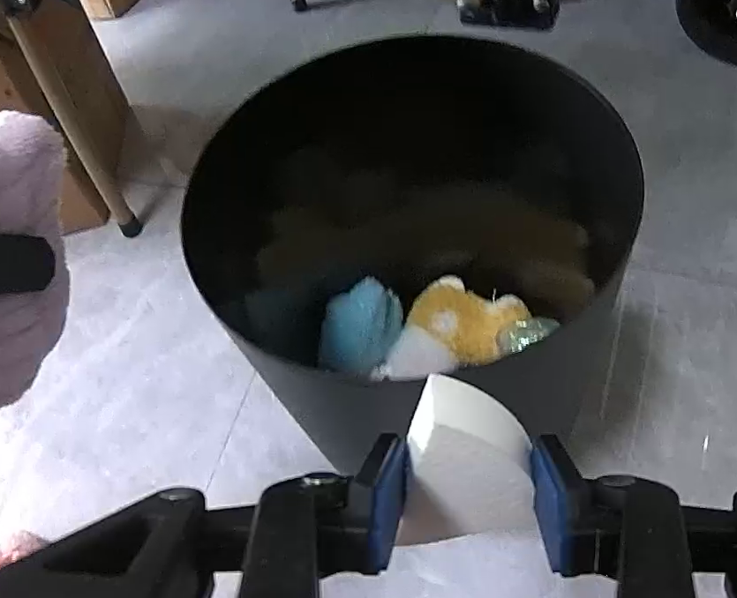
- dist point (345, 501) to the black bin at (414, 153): 34.8 centimetres.
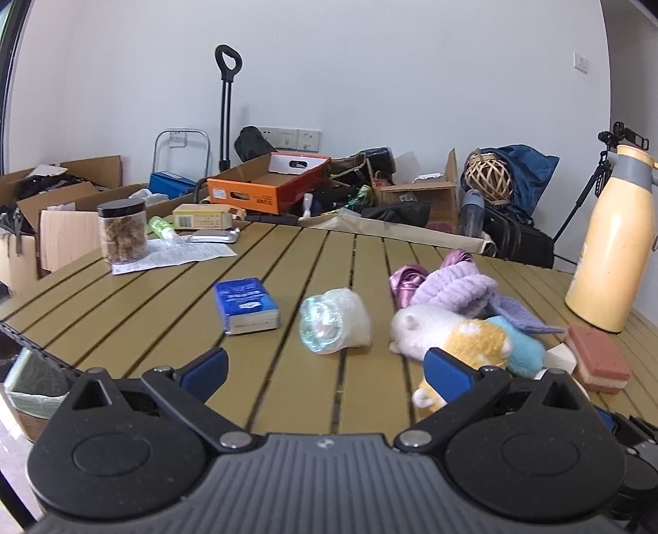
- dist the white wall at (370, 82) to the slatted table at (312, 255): 88.2 centimetres.
